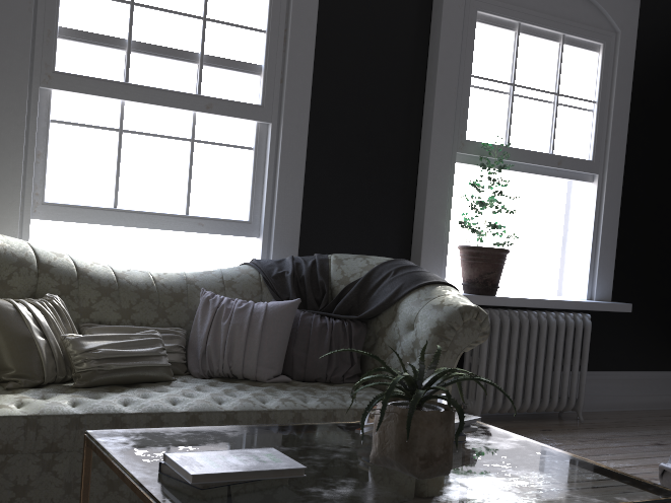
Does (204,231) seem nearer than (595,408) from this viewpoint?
Yes

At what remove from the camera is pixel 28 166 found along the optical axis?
198 inches

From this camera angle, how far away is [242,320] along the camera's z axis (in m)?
4.67

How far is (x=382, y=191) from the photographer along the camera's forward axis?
6.18 metres

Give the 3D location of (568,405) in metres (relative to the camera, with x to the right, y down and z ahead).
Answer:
(1.75, 1.15, 6.62)

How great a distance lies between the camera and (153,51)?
5.34m

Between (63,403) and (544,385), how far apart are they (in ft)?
12.5

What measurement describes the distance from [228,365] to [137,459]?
7.00 ft

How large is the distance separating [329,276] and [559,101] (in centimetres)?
269

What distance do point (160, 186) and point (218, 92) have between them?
664 millimetres

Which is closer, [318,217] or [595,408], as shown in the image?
[318,217]

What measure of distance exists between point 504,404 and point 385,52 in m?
2.60

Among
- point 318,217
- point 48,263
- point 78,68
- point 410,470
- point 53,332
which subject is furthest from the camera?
point 318,217

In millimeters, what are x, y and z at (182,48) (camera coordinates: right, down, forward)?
(-895, -1193, 5415)

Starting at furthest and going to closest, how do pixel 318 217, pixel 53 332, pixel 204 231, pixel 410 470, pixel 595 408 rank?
pixel 595 408 > pixel 318 217 > pixel 204 231 > pixel 53 332 > pixel 410 470

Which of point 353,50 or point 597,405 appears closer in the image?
point 353,50

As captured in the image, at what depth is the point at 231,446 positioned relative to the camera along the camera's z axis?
106 inches

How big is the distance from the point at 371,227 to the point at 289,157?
0.81m

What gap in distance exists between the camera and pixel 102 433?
2.74 metres

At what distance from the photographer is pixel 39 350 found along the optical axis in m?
4.07

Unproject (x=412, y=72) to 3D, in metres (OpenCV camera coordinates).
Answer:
(0.54, -1.24, 6.25)

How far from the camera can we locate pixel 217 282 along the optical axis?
5018 mm

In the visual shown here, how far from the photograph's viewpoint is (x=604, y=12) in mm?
6889
